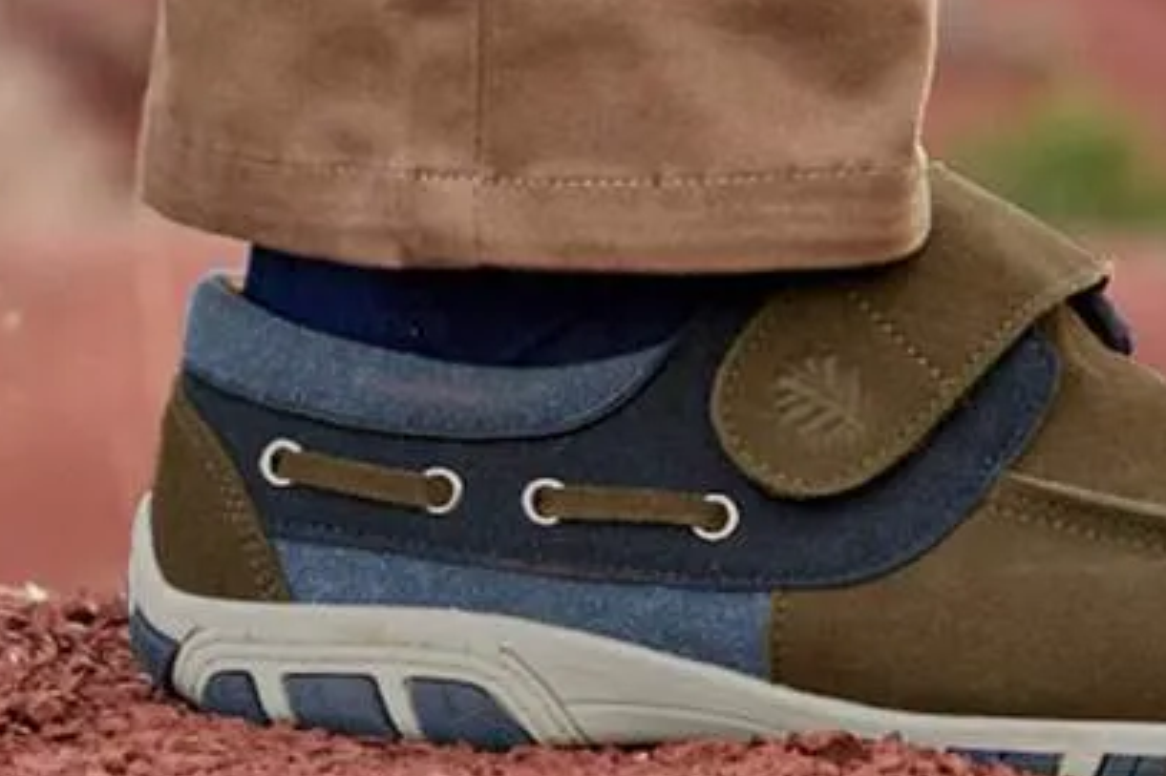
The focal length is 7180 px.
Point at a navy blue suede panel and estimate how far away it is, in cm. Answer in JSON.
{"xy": [657, 465], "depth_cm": 134.9}
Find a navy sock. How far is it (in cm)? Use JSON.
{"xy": [488, 307], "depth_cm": 135.7}
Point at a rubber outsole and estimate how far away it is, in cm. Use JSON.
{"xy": [726, 705], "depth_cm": 135.1}
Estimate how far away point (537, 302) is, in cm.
135.5
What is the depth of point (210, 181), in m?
1.338
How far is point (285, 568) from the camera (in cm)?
136.4
